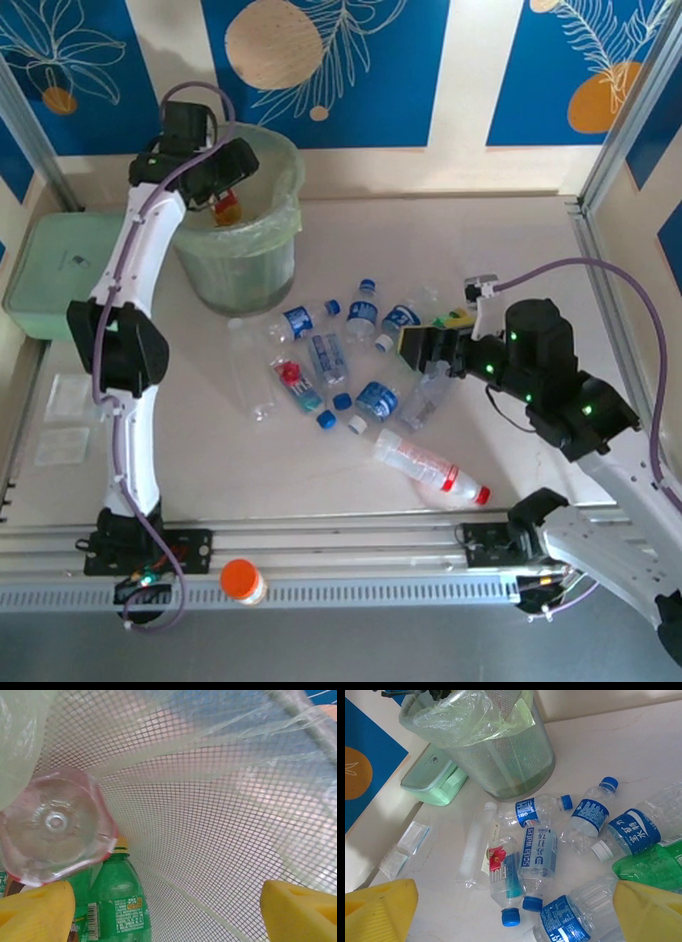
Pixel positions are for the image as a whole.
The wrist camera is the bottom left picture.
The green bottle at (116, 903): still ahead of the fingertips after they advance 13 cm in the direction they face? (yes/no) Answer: No
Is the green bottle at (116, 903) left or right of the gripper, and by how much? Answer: 4.4 cm left
